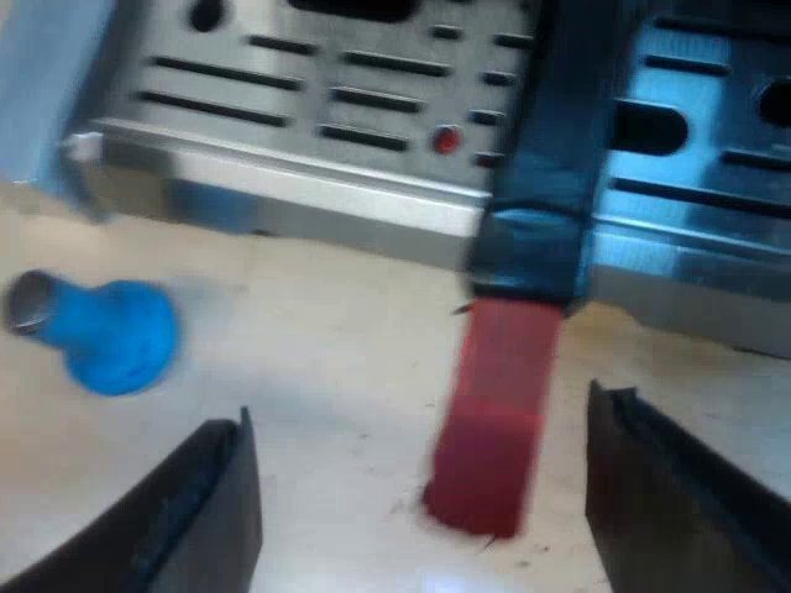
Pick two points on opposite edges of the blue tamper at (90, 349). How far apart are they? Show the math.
Actual size ≈ 4.2 cm
Opposite edges: (86, 388), (97, 286)
Apparent size = √((97 − 86)² + (388 − 286)²) = 103 px
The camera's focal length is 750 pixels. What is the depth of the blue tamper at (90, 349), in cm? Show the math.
Depth = focal length × actual size / apparent size = 750 × 4.2 / 103 = 30.6 cm
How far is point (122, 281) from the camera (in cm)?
32.8
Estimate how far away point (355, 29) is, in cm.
29.8
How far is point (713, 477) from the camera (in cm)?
9.1
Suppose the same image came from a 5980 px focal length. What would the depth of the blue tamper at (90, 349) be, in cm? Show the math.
Depth = focal length × actual size / apparent size = 5980 × 4.2 / 103 = 243.8 cm
